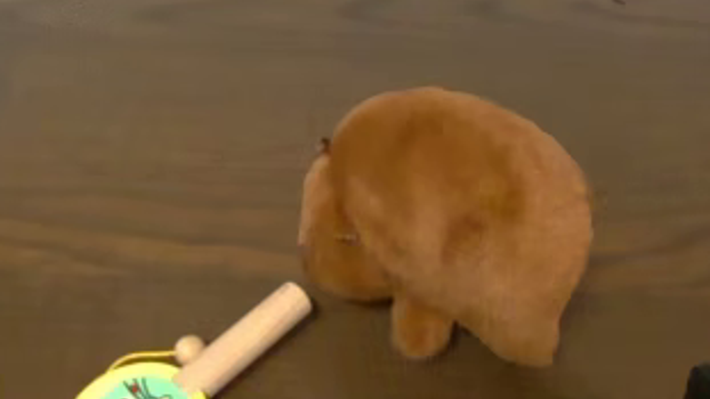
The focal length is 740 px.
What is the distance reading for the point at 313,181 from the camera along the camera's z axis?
0.943 ft

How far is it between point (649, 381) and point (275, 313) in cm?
14.0

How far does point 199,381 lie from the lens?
258 millimetres

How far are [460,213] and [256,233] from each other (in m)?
0.12

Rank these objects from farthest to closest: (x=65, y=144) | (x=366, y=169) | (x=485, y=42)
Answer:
(x=485, y=42) → (x=65, y=144) → (x=366, y=169)

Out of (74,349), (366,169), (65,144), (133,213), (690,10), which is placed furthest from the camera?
(690,10)

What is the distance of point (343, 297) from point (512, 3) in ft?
1.01

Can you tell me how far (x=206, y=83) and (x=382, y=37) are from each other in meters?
0.12

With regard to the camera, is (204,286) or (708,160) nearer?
(204,286)

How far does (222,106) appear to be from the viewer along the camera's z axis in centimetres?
41.1

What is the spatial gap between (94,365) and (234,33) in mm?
266

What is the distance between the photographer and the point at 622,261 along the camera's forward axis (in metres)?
0.33

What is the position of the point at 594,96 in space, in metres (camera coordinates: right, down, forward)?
(0.138, -0.060, 0.430)

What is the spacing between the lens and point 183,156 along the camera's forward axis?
375 millimetres

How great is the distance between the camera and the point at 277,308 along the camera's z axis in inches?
11.01

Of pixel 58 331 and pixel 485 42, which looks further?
pixel 485 42

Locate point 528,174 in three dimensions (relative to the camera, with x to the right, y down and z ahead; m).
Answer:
(0.057, -0.009, 0.247)

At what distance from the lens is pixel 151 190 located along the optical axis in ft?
1.17

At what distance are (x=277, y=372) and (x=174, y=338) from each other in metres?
0.04

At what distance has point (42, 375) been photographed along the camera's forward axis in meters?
0.27

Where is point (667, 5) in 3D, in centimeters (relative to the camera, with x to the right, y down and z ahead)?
(22.3, -13.9, 52.7)

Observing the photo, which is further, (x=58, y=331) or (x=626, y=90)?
(x=626, y=90)

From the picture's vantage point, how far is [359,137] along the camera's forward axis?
267 millimetres
